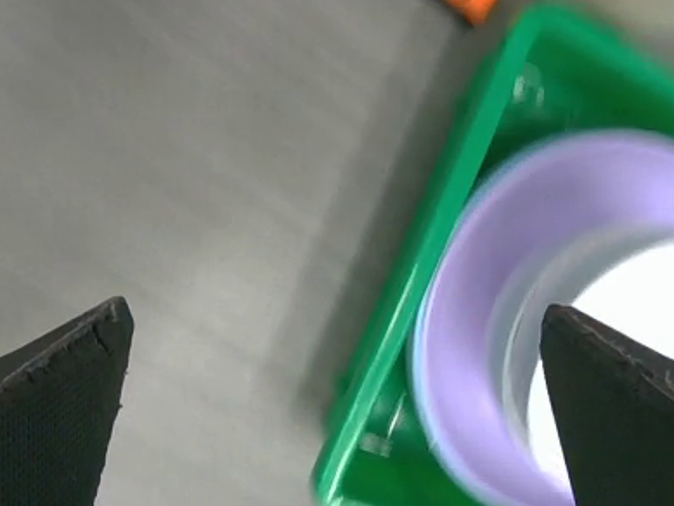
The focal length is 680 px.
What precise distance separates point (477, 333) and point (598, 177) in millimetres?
100

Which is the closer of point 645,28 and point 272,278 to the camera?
point 645,28

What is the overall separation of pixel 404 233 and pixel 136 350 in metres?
0.145

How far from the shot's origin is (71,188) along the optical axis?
312 mm

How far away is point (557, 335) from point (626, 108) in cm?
24.0

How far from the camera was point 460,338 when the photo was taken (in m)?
0.338

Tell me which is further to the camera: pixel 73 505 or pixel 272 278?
pixel 272 278

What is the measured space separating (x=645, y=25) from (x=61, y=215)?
0.270 metres

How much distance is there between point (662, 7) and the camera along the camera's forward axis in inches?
10.20

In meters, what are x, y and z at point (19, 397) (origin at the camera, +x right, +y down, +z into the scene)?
(-0.046, 0.021, 0.099)

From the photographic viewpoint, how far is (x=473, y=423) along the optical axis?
0.343m

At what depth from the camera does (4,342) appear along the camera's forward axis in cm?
31.7

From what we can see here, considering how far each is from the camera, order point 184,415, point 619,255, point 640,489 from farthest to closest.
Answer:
1. point 184,415
2. point 619,255
3. point 640,489

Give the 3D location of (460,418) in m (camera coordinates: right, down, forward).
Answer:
(0.060, 0.081, 0.334)

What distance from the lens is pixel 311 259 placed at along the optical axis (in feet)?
1.124

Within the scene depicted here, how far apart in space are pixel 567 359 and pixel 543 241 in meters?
0.225

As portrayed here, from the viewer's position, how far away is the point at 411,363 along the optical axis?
1.042 feet

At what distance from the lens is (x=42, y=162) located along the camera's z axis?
307 millimetres

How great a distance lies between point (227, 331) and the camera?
0.340 meters

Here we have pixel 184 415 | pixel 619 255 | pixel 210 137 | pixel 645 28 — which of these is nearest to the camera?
pixel 619 255

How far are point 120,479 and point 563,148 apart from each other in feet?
0.883

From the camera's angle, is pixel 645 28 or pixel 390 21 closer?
pixel 645 28

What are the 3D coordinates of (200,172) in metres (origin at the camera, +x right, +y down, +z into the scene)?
(-0.065, -0.038, 0.323)
